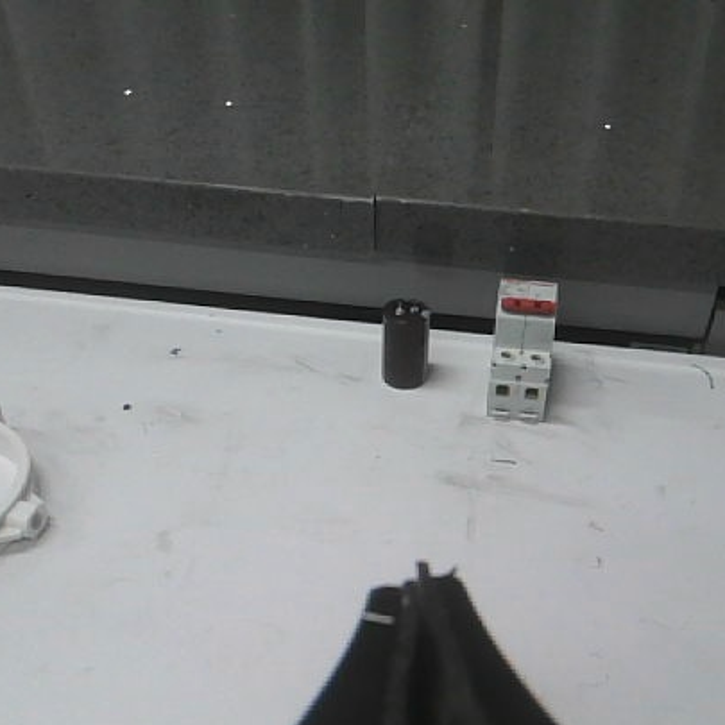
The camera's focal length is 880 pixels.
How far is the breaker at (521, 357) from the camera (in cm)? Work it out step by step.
Actual size ~ 8.3 cm
Endpoints: (516, 418), (529, 281)
Size in the image = sqrt((529 - 516)**2 + (418 - 281)**2) = 138 px
Distance from the camera = focal length * actual size / size in the image = 880 * 8.3 / 138 = 52.9 cm
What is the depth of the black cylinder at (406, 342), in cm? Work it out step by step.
Actual size ~ 5.6 cm
Endpoints: (406, 299), (406, 387)
Size in the image = 387 - 299 = 88 px
Distance from the camera = focal length * actual size / size in the image = 880 * 5.6 / 88 = 56.0 cm
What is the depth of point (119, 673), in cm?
39.0
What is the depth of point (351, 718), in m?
0.08
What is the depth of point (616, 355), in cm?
59.7
